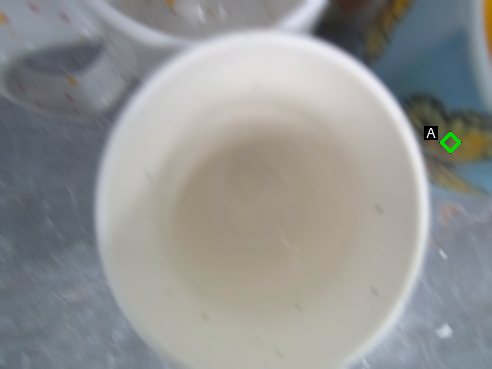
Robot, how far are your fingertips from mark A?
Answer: 8.8 centimeters
